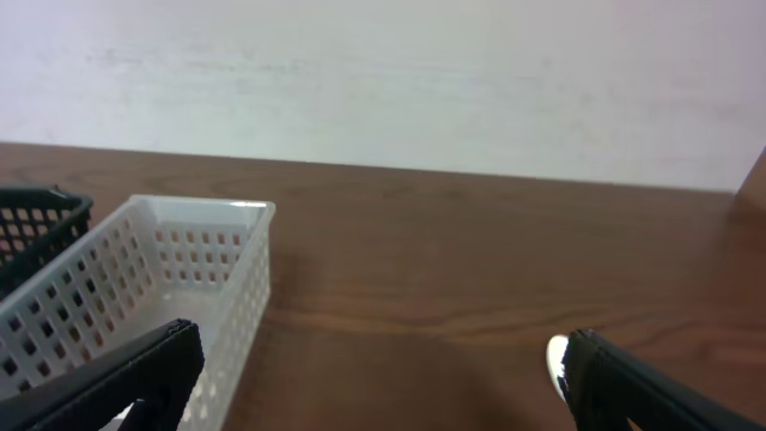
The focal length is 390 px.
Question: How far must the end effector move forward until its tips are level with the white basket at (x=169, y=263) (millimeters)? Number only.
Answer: 232

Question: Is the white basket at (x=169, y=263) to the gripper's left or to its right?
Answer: left

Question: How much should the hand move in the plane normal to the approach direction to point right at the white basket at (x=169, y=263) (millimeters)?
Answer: left: 196, down: 119

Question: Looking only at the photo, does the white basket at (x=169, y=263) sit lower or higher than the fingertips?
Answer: higher

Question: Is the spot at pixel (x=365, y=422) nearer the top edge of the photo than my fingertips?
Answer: no

